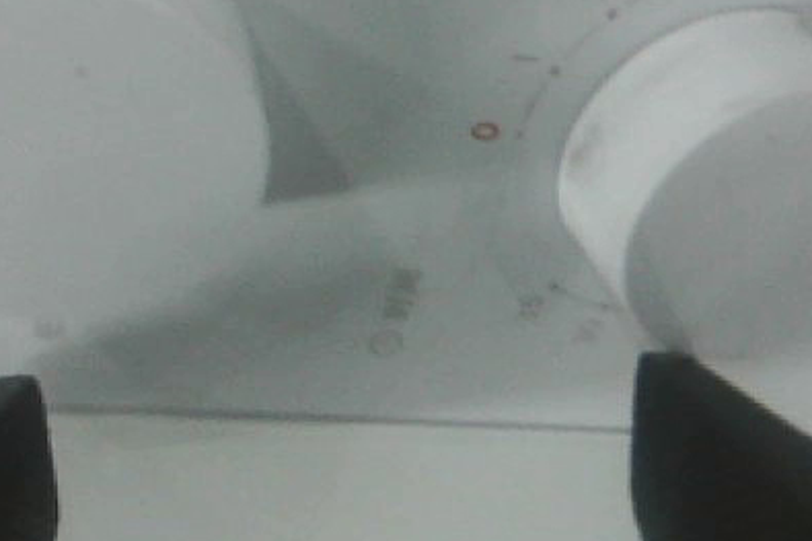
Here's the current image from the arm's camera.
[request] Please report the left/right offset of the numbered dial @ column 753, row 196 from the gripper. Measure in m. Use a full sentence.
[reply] Measured left/right from the fingertips, the numbered dial @ column 753, row 196 sits 0.045 m right.
